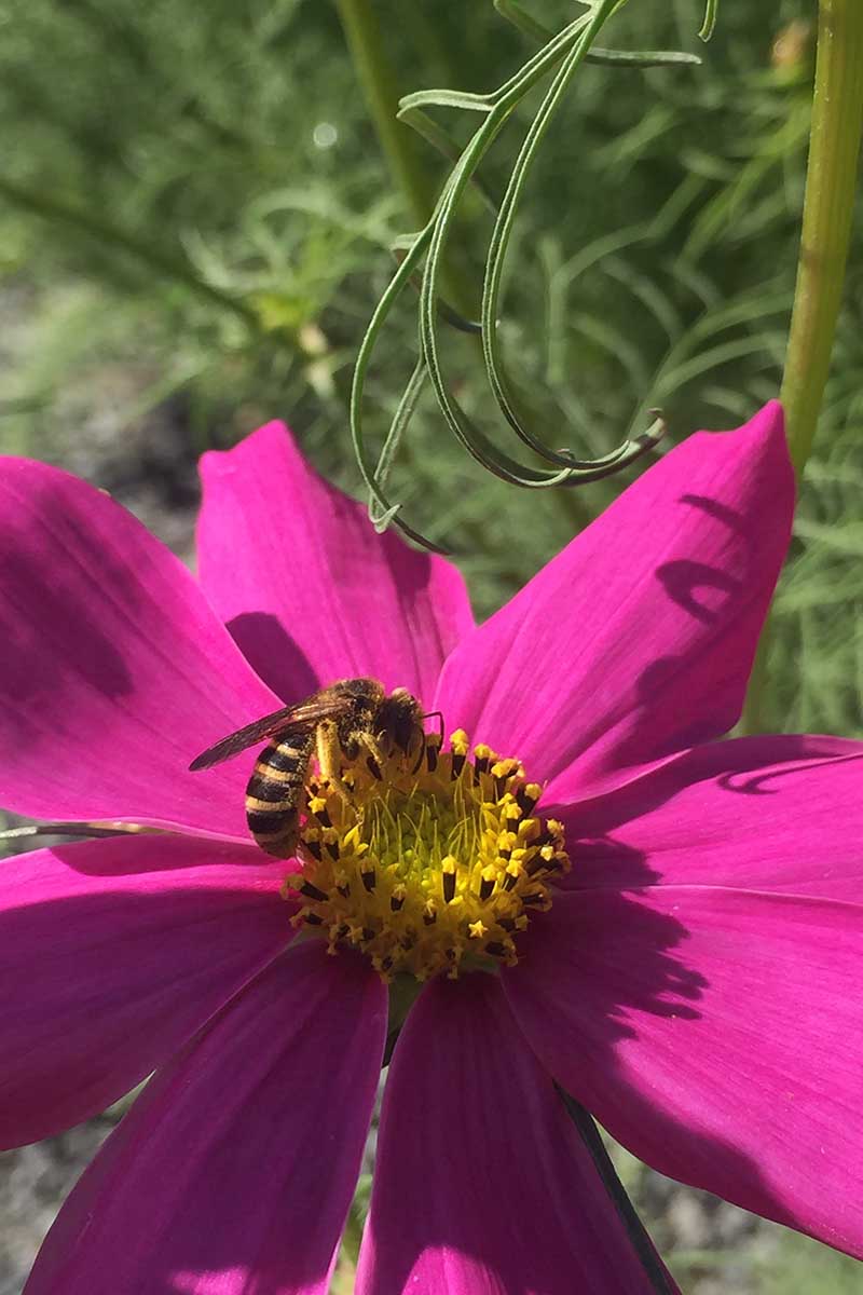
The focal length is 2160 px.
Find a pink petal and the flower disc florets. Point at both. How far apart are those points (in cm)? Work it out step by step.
Pink petal: at (637, 619), depth ~ 11.4 cm
Flower disc florets: at (426, 859), depth ~ 11.4 cm
Difference across the image ~ 1.7 cm
Depth difference = 11.4 - 11.4 = 0.0 cm
Distance = sqrt(difference across the image**2 + depth difference**2) = sqrt(1.7**2 + 0.0**2) = 1.7 cm
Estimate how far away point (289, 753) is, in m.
0.112
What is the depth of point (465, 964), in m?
0.111
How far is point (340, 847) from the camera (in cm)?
11.3
